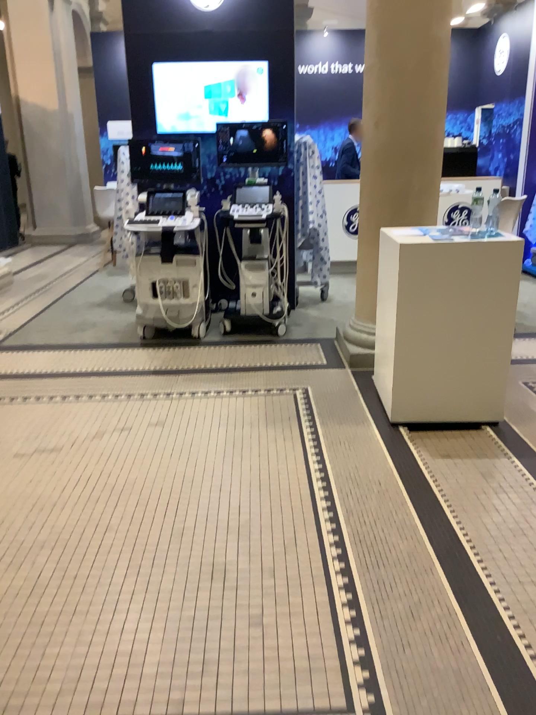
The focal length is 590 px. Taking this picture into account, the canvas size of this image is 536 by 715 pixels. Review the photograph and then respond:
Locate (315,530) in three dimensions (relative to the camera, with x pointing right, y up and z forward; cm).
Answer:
(19, -71, 234)

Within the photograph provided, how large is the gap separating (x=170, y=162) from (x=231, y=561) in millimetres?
3430

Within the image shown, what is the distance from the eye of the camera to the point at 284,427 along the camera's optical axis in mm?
3273

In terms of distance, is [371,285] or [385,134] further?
[371,285]

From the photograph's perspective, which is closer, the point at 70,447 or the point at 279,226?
the point at 70,447

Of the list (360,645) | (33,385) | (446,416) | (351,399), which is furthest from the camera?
(33,385)

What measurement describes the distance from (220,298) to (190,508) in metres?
2.69

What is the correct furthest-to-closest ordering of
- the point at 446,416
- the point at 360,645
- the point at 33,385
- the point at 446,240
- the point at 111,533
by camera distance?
1. the point at 33,385
2. the point at 446,416
3. the point at 446,240
4. the point at 111,533
5. the point at 360,645

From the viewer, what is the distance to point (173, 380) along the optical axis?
400cm

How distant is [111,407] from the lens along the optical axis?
3586 mm

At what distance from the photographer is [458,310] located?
9.98 feet

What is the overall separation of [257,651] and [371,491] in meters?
1.00

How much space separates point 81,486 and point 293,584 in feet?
3.78

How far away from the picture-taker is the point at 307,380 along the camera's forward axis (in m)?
3.94

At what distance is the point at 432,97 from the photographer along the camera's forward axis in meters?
3.67

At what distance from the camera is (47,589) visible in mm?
2043

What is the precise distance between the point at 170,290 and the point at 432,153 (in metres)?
2.26

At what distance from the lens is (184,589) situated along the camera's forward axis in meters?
2.03

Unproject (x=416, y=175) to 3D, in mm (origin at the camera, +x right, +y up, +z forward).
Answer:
(956, 1113, 3809)

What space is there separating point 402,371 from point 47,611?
6.48 feet

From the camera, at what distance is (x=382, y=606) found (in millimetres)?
1936

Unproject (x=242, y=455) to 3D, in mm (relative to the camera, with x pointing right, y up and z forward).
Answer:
(-120, -528, 2969)

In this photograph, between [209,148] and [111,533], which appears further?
[209,148]
